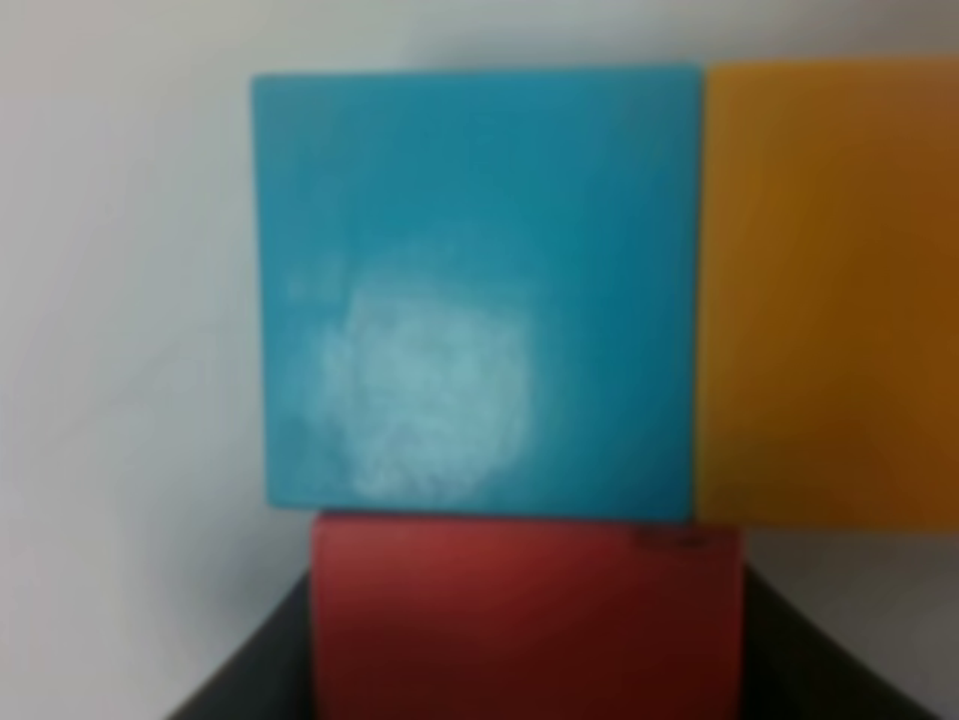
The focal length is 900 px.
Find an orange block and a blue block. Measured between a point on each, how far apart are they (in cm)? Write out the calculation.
Orange block: pixel (830, 293), depth ≈ 8.7 cm
Blue block: pixel (475, 293), depth ≈ 9.0 cm
Difference in the image plane ≈ 3.4 cm
Depth difference = 9.0 - 8.7 = 0.3 cm
Total distance = sqrt(difference in the image plane^2 + depth difference^2) = sqrt(3.4^2 + 0.3^2) = 3.4 cm
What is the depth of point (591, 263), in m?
0.088
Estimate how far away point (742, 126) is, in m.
0.086
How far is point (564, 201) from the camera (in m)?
0.088
